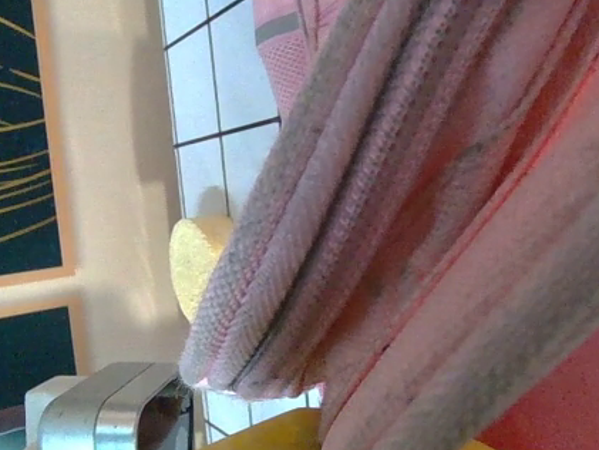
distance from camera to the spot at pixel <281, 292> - 0.073 m
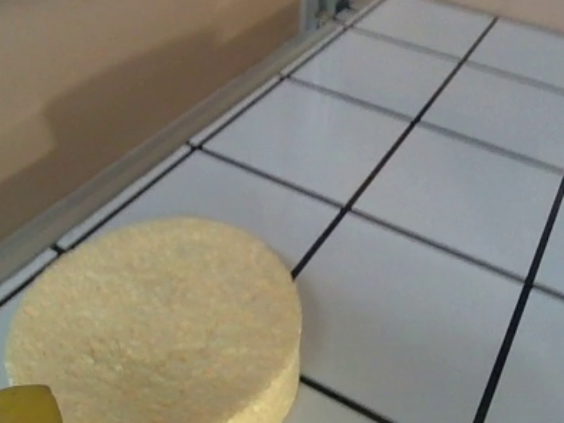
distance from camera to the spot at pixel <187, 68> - 0.438 m
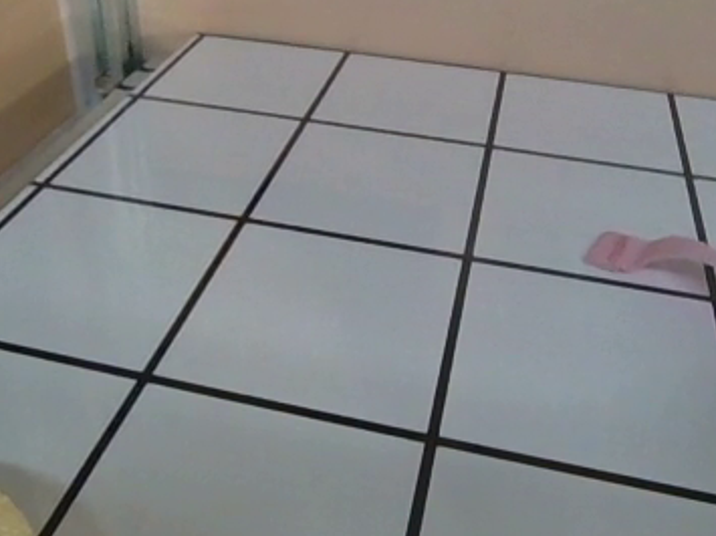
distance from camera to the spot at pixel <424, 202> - 0.372 m
